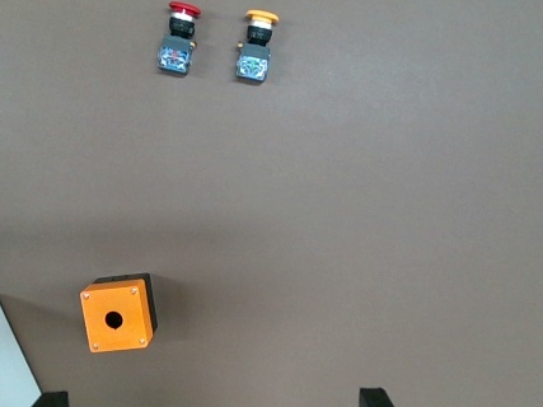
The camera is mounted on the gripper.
**Question:** From this vantage point, how far off is the spot at pixel <476, 355>?
**Answer:** Around 664 millimeters.

**Question:** The spot at pixel <132, 293> is how far from the spot at pixel <34, 41>?
**Answer:** Around 332 millimeters.

**Question:** I want to know how far the spot at pixel <84, 281> is from the camera.
**Answer:** Around 637 millimeters.

**Question:** How far is the spot at pixel <281, 111> from where the picture was taken?
**Answer:** Around 615 millimeters.

**Question:** Let me know the depth of the spot at pixel <70, 272>.
**Answer:** Around 635 millimeters.

**Question:** what depth is the spot at pixel <34, 41> at
**Answer:** Around 596 millimeters.

